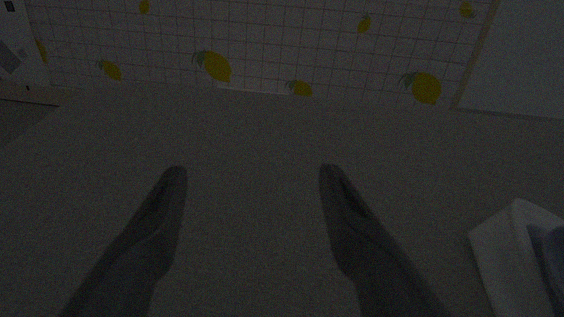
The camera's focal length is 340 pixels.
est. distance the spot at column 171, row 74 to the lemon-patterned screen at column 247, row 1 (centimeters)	32
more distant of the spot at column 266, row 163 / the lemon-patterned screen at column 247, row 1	lemon-patterned screen at column 247, row 1
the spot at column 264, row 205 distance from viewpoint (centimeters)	28
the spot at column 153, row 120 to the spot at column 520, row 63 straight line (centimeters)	118
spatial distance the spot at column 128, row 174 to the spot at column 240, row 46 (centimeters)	74
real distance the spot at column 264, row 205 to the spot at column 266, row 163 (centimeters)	6
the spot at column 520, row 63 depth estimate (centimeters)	111
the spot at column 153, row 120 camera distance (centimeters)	39
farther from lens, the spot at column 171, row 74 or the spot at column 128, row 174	spot at column 171, row 74
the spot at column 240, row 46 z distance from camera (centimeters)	95
